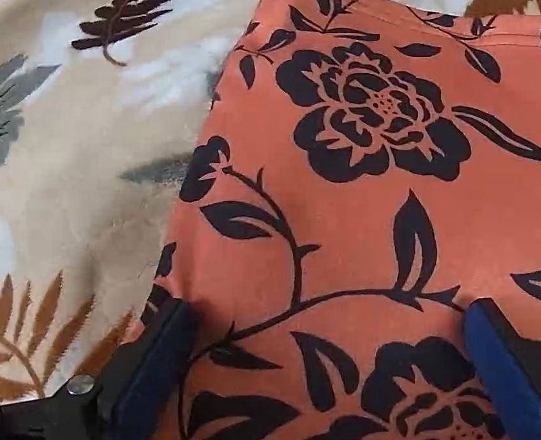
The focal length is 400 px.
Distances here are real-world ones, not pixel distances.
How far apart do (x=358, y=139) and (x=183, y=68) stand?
11.7cm

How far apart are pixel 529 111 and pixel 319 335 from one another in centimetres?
13.2

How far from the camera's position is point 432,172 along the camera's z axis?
127mm

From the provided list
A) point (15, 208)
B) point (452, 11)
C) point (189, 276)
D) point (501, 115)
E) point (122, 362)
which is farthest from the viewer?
point (452, 11)

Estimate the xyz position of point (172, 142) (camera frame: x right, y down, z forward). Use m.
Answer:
(-0.045, -0.035, 0.176)

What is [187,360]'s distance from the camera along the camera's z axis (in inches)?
4.18

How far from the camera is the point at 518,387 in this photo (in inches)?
2.76

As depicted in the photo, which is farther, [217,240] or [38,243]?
[38,243]

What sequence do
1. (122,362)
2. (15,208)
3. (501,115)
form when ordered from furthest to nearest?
(15,208), (501,115), (122,362)

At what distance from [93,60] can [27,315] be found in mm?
166

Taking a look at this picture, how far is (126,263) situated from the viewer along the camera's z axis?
14.8 cm

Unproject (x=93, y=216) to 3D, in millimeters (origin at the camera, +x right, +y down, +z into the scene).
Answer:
(-77, -1, 161)

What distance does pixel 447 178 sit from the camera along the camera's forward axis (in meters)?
0.13

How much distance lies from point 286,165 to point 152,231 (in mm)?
62

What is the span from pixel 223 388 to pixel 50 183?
5.40 inches

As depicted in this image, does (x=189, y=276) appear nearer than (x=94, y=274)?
Yes

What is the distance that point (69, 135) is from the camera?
7.57 inches

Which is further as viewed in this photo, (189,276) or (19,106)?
(19,106)

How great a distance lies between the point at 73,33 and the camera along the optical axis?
246 millimetres

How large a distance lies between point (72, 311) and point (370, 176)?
12.3cm

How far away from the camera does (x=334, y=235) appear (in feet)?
0.39

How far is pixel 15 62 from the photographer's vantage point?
24.7 cm

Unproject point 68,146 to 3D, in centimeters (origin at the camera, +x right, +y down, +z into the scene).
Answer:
(-10.8, -3.7, 18.8)
